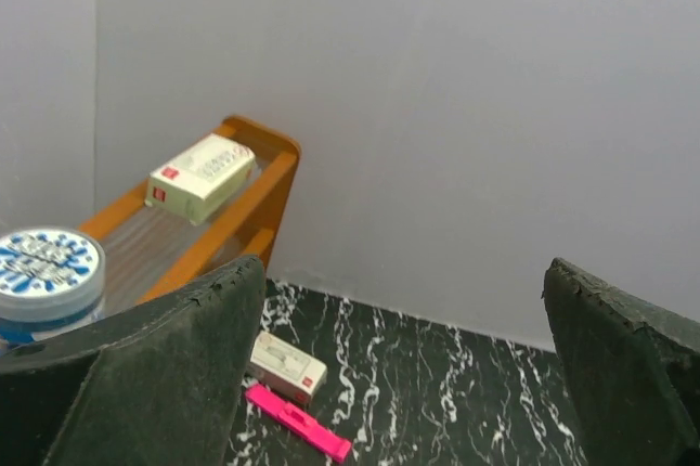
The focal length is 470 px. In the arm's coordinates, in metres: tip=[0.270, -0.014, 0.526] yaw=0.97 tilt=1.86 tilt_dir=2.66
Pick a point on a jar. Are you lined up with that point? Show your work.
Jar: pixel (38, 276)
Where the gripper would land if lowered straight down: below the picture
Error right in the picture ~ -0.176 m
Error up in the picture ~ 0.099 m
Picture right, in the arm's axes = (cos(yaw), sin(yaw)) = (cos(0.97), sin(0.97)) = (0.565, 0.825)
Picture up, in the arm's axes = (-sin(yaw), cos(yaw)) = (-0.825, 0.565)
Move = error right * picture right + error up * picture up = -0.176 * (0.565, 0.825) + 0.099 * (-0.825, 0.565) = (-0.181, -0.089) m
Target = tip + move = (0.270, -0.014) + (-0.181, -0.089) = (0.089, -0.103) m
Distance to move = sqrt((-0.181)**2 + (-0.089)**2) = 0.202 m
Lined up (within 0.02 m)? 0.202 >= 0.02, so no
